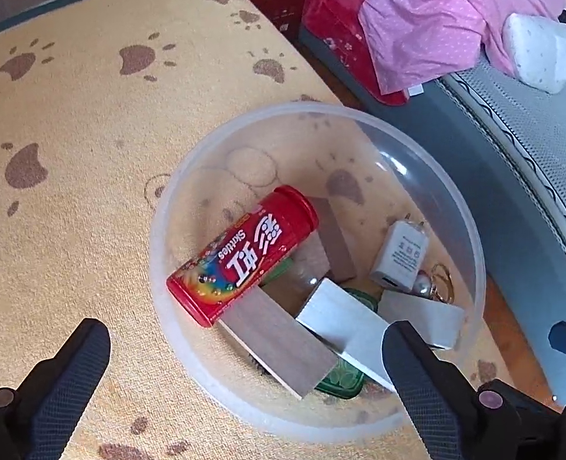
(1) Distance of the point at column 229, row 375 from the lens?
Solution: That's 205mm.
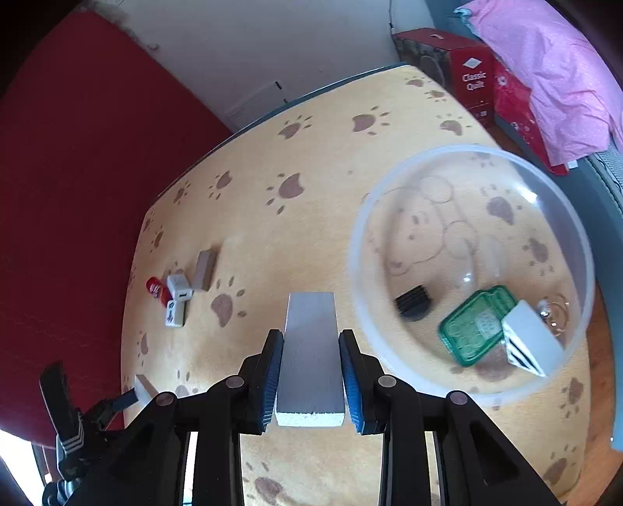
(2) Distance of the point at column 323, row 241 from the lens?
Solution: That's 252mm.
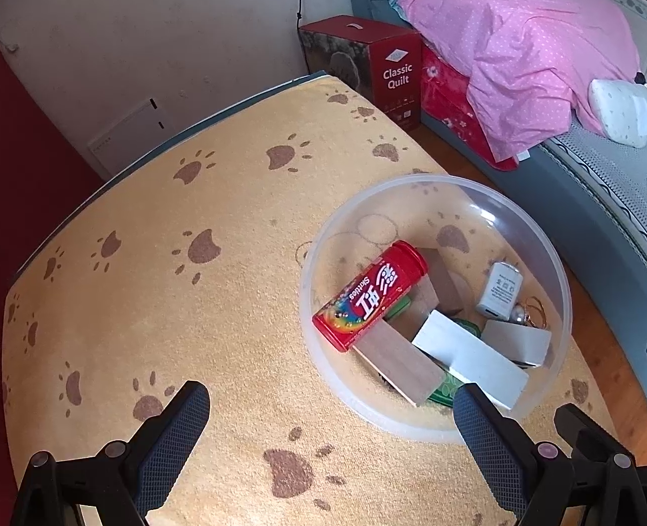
(3) Distance of the point at column 358, row 477 from the lens?
Solution: That's 191mm.
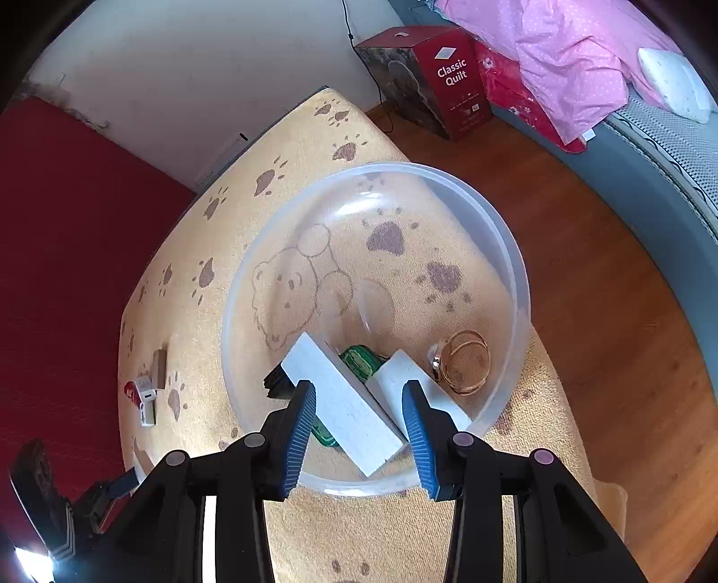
(4) Distance of the point at column 261, row 238 from the lens?
Solution: That's 223mm.
